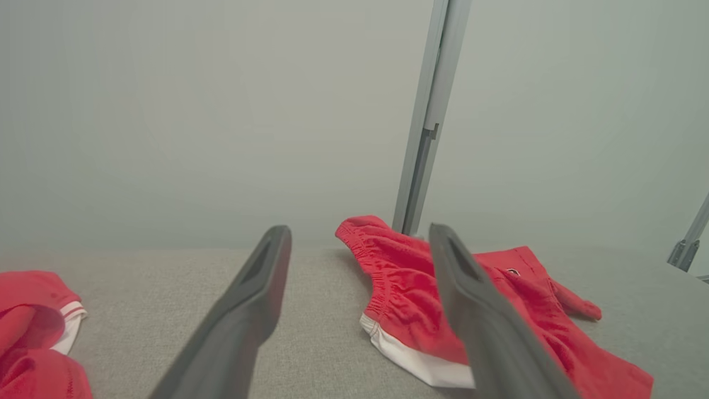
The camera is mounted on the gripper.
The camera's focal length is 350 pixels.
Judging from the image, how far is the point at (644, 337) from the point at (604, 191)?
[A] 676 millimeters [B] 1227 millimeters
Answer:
[A]
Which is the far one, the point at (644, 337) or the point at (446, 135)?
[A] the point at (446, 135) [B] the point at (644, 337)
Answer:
[A]
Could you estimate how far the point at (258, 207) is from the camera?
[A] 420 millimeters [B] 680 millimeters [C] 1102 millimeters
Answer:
[B]
